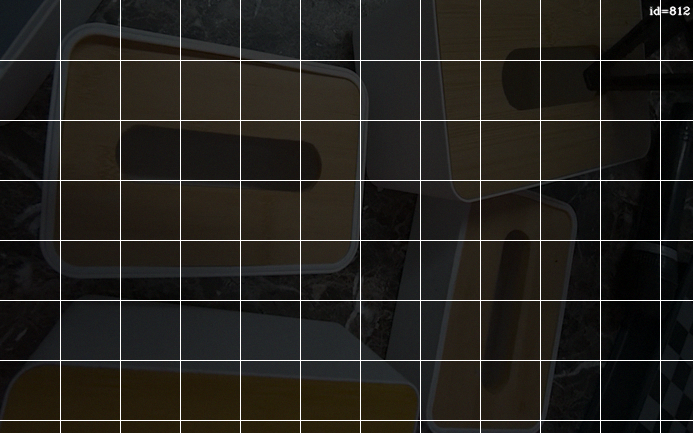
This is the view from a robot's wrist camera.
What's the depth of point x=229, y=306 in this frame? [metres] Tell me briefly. The camera sees point x=229, y=306 at a depth of 0.285 m.
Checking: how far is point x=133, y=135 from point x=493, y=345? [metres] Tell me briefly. From point x=133, y=135 to point x=493, y=345 it is 0.298 m.
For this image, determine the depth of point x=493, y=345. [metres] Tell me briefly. The range from the camera to point x=493, y=345 is 0.332 m.
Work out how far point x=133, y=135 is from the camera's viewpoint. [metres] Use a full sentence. The distance between the camera and point x=133, y=135 comes out to 0.191 m.
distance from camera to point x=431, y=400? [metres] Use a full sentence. The distance between the camera and point x=431, y=400 comes out to 0.300 m.
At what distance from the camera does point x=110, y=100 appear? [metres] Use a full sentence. In this image, the depth of point x=110, y=100 is roughly 0.184 m.
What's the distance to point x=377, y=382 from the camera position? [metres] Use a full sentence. From the viewpoint of this photo, point x=377, y=382 is 0.233 m away.
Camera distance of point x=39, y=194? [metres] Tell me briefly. From the lens, point x=39, y=194 is about 0.222 m away.
